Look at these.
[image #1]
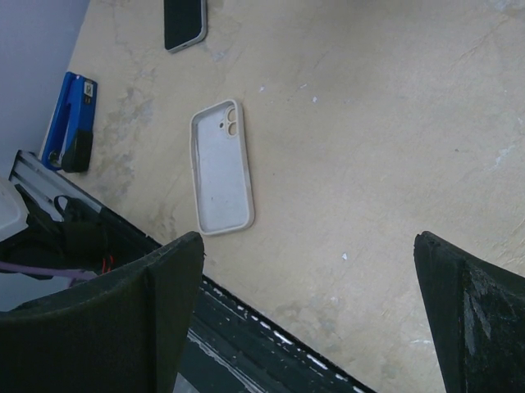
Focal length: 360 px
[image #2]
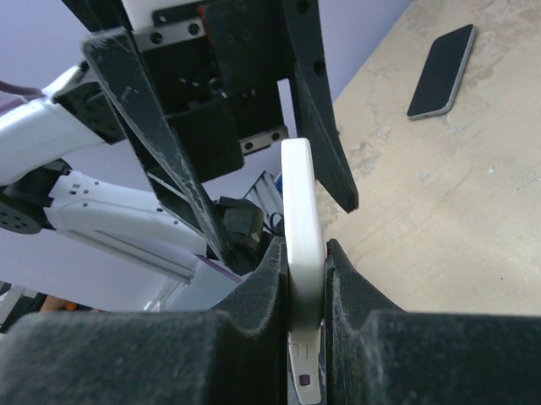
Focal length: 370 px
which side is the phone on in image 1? left
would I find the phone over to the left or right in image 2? right
